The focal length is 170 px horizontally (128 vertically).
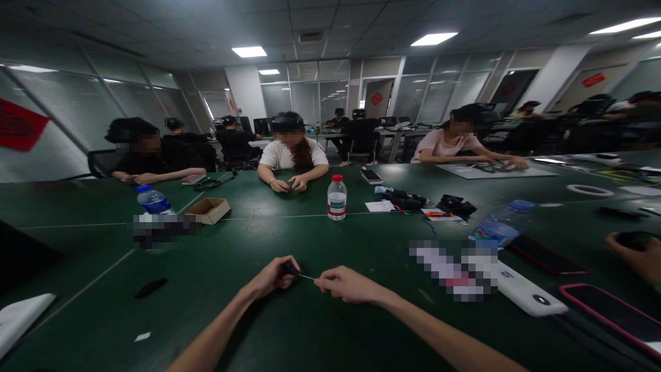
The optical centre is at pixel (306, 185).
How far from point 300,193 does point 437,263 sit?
604mm

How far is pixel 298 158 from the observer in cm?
109.3

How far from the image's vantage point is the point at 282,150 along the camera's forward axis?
1.142 meters

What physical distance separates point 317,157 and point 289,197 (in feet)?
1.441

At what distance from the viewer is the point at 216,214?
653mm

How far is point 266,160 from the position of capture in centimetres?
111.4

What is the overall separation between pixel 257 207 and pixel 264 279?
1.457 ft

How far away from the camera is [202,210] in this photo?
744 millimetres

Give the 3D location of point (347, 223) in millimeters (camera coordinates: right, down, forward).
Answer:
(147, 183, 599)

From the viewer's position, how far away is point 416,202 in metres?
0.639

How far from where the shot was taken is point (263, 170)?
1.049 meters

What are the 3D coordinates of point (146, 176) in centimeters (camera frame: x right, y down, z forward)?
(-109.4, -8.0, 112.7)

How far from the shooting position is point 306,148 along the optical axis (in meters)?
1.062

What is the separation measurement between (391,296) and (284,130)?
971 millimetres

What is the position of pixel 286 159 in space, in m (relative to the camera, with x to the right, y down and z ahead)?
(-0.142, -0.242, 1.156)

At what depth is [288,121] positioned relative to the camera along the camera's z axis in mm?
922

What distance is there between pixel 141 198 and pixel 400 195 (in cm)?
95.1

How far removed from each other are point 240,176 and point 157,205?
22.05 inches
